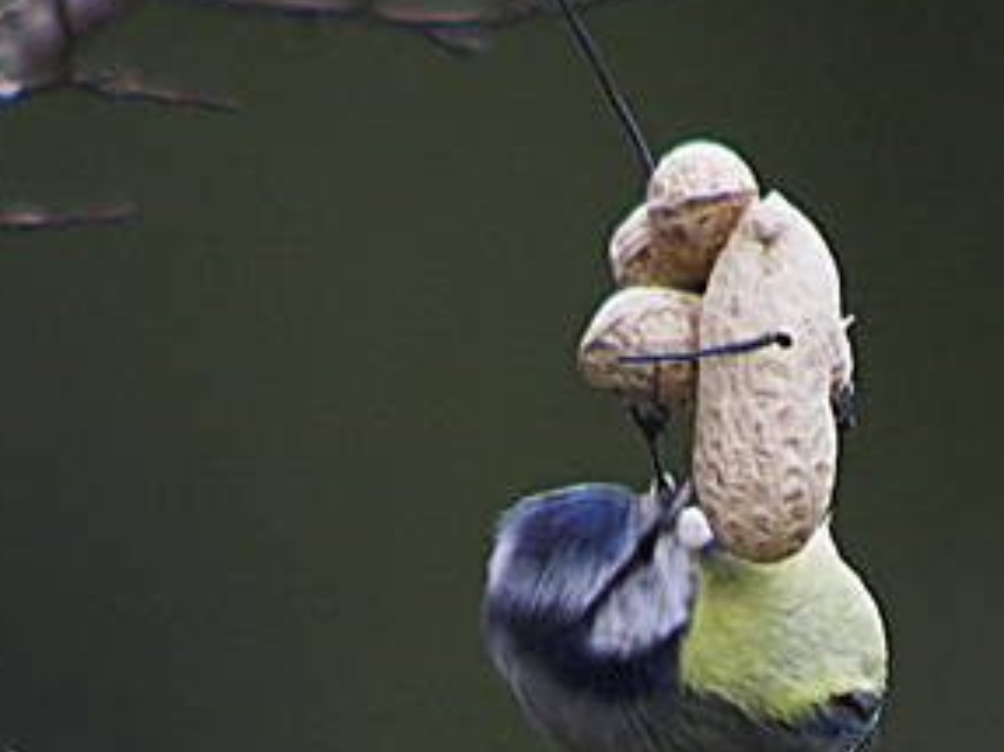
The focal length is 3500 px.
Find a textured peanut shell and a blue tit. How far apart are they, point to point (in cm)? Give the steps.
Textured peanut shell: at (771, 386), depth: about 40.7 cm
Blue tit: at (683, 648), depth: about 42.6 cm
Offset in the image plane: about 3.3 cm
Depth offset = 42.6 - 40.7 = 1.9 cm
Distance = sqrt(offset in the image plane^2 + depth offset^2) = sqrt(3.3^2 + 1.9^2) = 3.8 cm
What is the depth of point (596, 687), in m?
0.432
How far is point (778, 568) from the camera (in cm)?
42.9
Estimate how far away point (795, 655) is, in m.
0.424
